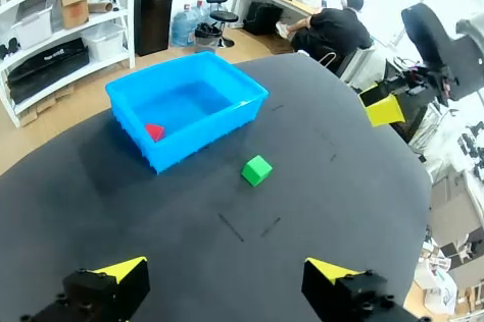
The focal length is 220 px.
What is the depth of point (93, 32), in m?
1.175
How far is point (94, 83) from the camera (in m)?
1.359
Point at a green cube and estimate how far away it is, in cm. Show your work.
Position in the image: (255, 170)
Edge pixels: (246, 180), (266, 160)
Span in pixels = √((266 − 246)² + (180 − 160)²) = 28 px
True span ≈ 4.1 cm
Depth = focal length × true span ÷ span in pixels = 220 × 4.1 ÷ 28 = 32.2 cm
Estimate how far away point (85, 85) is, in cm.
133.0
